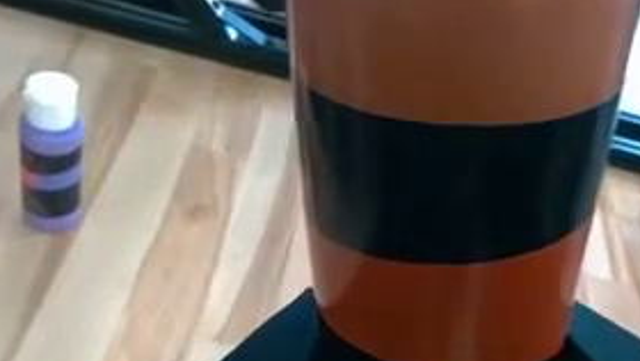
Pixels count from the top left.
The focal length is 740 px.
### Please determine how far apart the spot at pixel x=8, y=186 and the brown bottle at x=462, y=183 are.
47.2 centimeters

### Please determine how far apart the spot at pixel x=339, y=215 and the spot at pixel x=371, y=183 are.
0.6 centimeters

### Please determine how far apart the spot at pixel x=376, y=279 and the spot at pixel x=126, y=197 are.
44.8 centimeters

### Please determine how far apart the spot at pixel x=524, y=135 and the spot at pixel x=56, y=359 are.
38.7 centimeters

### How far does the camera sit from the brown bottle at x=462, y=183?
6.7 centimeters

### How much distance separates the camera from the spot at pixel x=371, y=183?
7.1 centimeters

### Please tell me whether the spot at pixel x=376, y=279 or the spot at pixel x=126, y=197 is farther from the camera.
The spot at pixel x=126, y=197

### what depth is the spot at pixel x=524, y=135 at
6.5 centimeters

